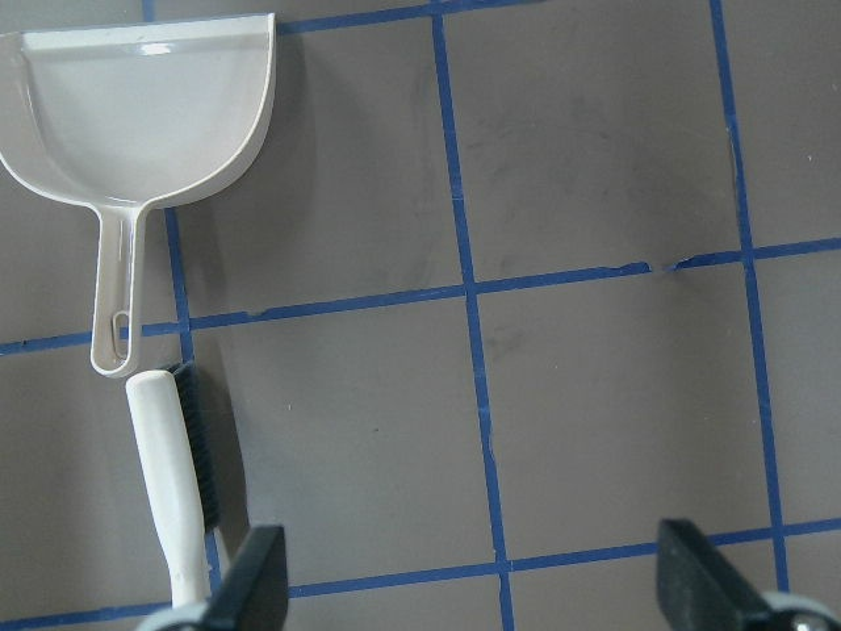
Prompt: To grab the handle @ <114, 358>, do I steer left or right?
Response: To grasp the handle @ <114, 358>, the jaws have to slide left.

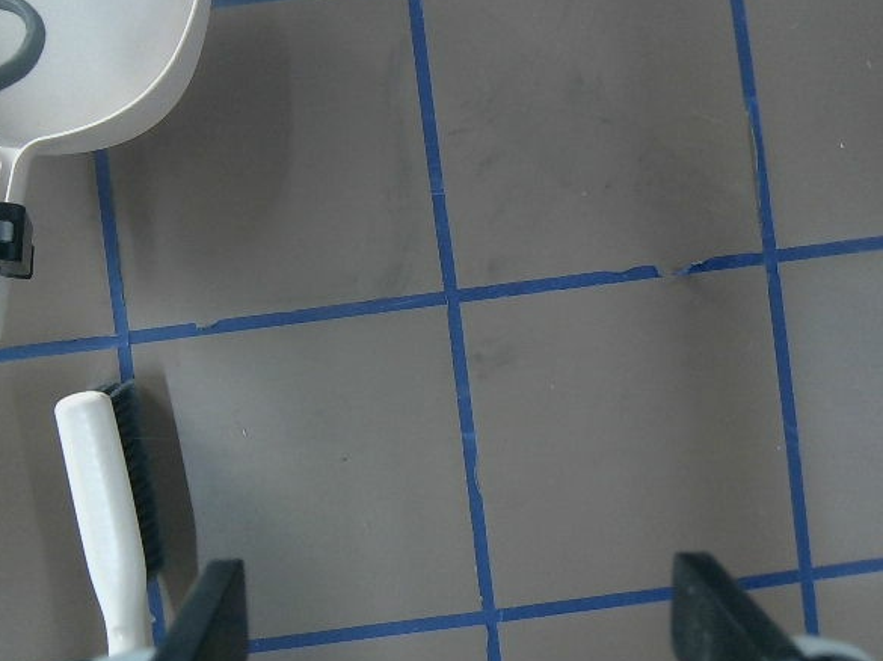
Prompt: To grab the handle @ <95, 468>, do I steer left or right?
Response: To grasp the handle @ <95, 468>, the jaws have to slide left.

